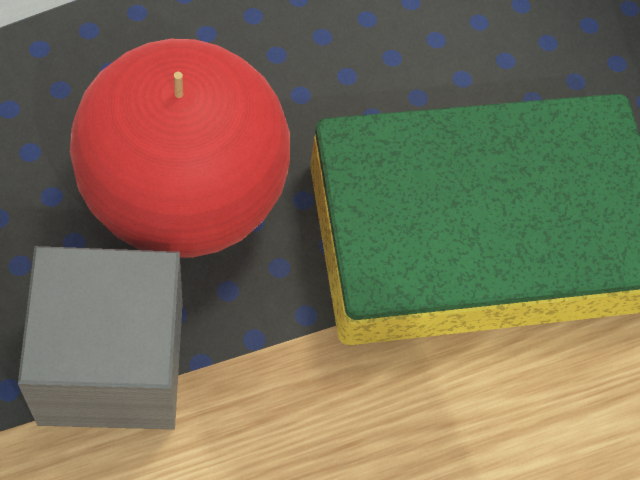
- how far away is the sponge at 479,216 from the camera in this shot
[A] 19.8 cm [B] 37.5 cm
- B
- Depth to pixel 288,315, please.
[A] 64.9 cm [B] 38.7 cm
- B
- What's the camera depth reading for pixel 391,321?
[A] 36.7 cm [B] 18.9 cm
- A
- what is distance of pixel 203,239 to the camera
[A] 169.0 cm [B] 35.7 cm [C] 367.6 cm [D] 77.7 cm
- B
- What's the distance to the block at 102,338 from the camera position?
[A] 52.9 cm [B] 33.3 cm [C] 20.9 cm
- B
- depth of pixel 88,422
[A] 35.9 cm [B] 23.9 cm
- A
- Please give distance of the sponge at 479,216 from the block at 102,338.
[A] 12.6 cm [B] 21.0 cm [C] 7.6 cm
- A
- How far into the scene is pixel 101,194, counting from the camera?
[A] 60.4 cm [B] 35.2 cm [C] 103.7 cm
- B
